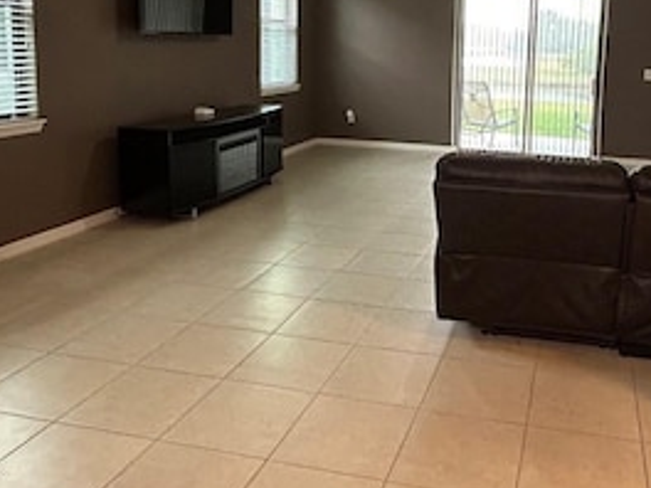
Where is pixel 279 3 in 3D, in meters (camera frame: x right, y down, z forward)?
(-0.47, -2.66, 6.96)

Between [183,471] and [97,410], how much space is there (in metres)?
0.54

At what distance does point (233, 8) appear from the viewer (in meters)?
5.99

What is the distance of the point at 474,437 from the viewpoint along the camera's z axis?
237cm

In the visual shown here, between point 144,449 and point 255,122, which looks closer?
point 144,449

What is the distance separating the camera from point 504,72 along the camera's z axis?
7067 mm

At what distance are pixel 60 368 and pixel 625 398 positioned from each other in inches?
90.4

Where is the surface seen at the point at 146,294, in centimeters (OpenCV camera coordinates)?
(-88, 21, 376)

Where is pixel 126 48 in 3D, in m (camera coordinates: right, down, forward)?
(-1.40, -1.48, 4.93)

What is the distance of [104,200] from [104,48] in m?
1.08

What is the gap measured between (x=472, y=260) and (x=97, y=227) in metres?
2.98

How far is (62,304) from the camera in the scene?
3.69 metres

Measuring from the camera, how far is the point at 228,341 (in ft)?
10.5

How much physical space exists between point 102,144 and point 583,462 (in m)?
3.90

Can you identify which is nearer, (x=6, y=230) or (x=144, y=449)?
(x=144, y=449)

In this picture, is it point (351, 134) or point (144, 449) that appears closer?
point (144, 449)

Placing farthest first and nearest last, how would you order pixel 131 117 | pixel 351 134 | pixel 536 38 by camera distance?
pixel 351 134
pixel 536 38
pixel 131 117

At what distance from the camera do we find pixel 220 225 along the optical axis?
497 centimetres

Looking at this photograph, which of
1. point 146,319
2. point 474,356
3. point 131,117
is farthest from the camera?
point 131,117

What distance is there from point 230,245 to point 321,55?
4.15 m

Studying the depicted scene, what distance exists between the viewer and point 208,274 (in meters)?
4.01

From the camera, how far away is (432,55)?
24.0ft

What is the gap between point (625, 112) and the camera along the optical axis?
21.8ft
